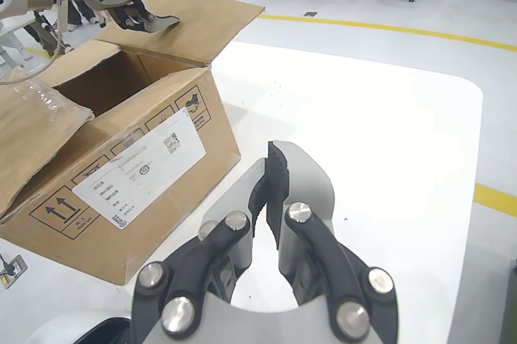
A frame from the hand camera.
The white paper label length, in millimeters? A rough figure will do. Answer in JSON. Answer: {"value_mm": 126}
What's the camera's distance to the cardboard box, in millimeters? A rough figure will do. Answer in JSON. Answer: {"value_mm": 236}
